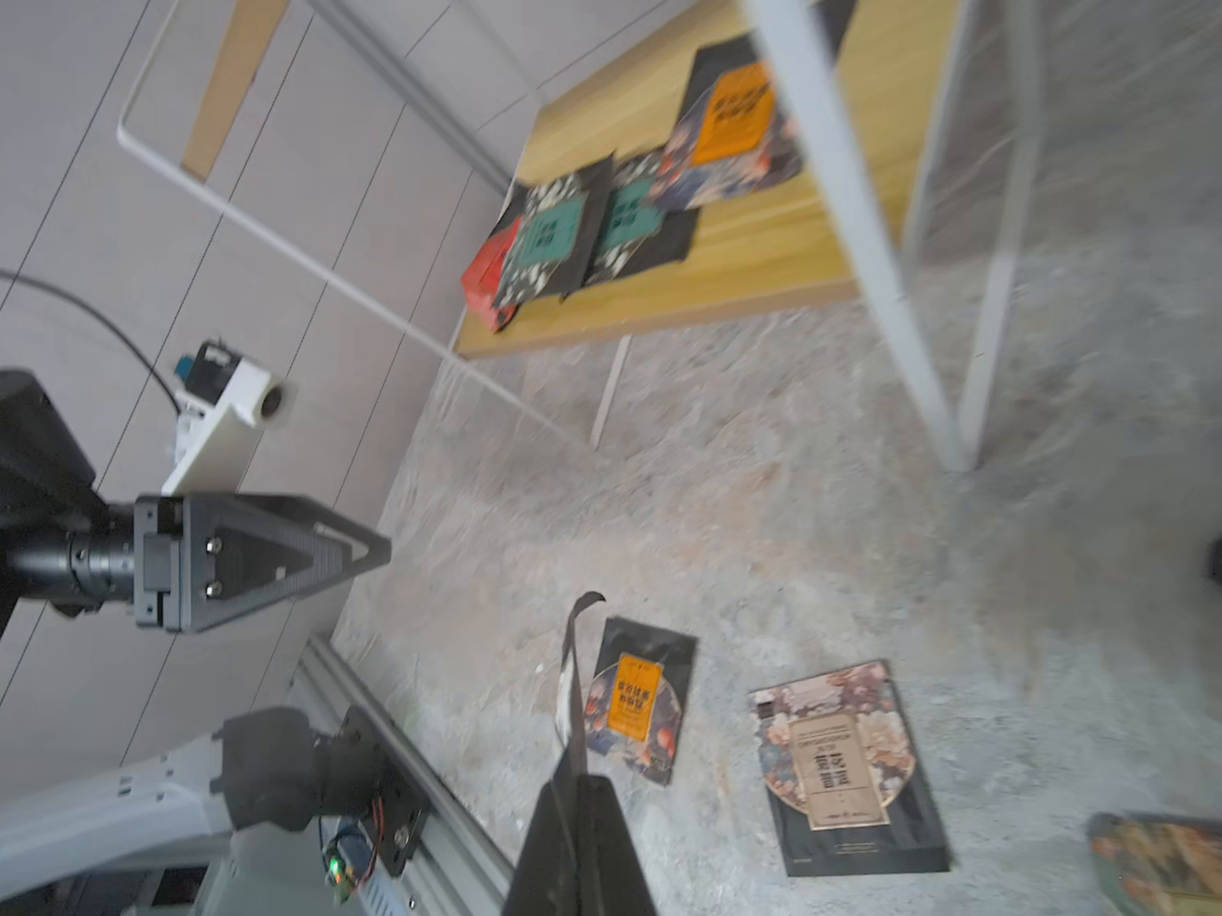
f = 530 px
The real-world width of the beige label @ (x=834, y=774) is close to 4 centimetres.
